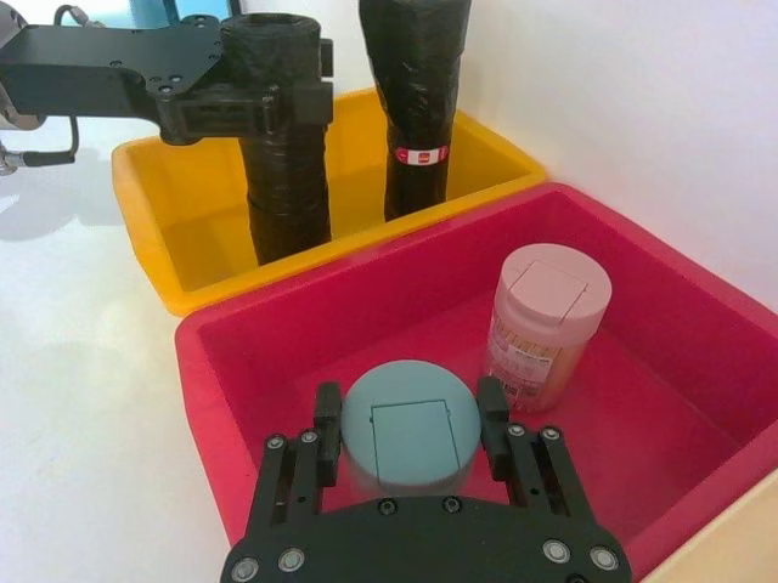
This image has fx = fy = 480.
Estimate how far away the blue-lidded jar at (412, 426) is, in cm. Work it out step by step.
Physical size: about 4.4 cm
Endpoints: (340, 426), (480, 426)
Size in pixels = 480 - 340 = 140 px
Depth = focal length * physical size / size in pixels = 480 * 4.4 / 140 = 15.1 cm
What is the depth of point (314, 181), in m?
0.260
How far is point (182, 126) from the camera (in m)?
0.204
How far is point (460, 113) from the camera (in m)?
0.369
